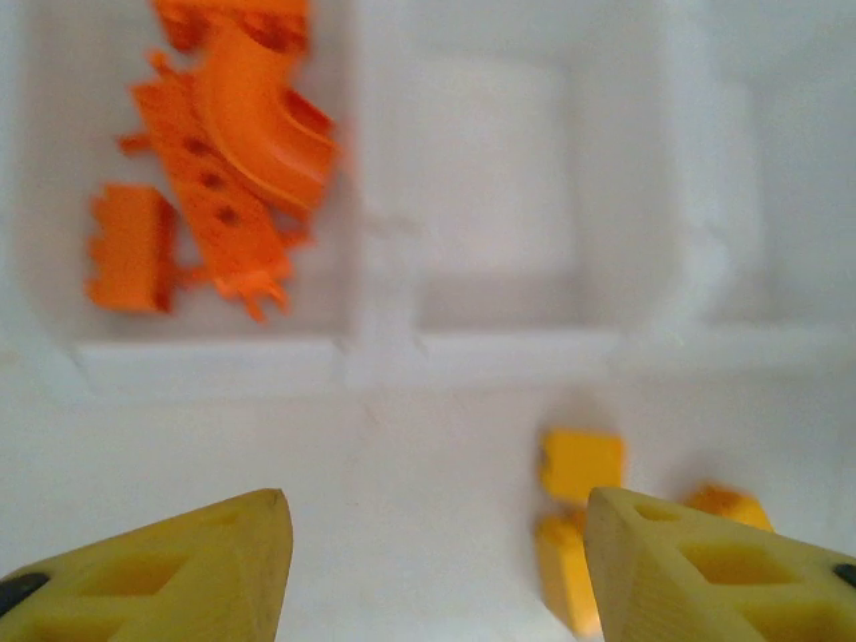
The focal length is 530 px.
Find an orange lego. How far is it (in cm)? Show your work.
Location: (131, 250)
Edges: (131, 310), (135, 186)
Size in the image = sqrt((135 - 131)^2 + (310 - 186)^2) = 124 px
Actual size: about 4.7 cm
Depth = focal length * actual size / size in the image = 530 * 4.7 / 124 = 20.1 cm
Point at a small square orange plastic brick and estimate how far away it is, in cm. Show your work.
Location: (583, 462)
Edges: (542, 464), (622, 471)
Size in the image = sqrt((622 - 542)^2 + (471 - 464)^2) = 80 px
Actual size: about 3.6 cm
Depth = focal length * actual size / size in the image = 530 * 3.6 / 80 = 23.9 cm
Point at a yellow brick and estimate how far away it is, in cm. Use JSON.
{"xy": [732, 504], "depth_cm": 25.3}
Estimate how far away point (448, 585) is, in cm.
24.4
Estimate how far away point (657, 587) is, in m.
0.065
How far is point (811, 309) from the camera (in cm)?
27.3
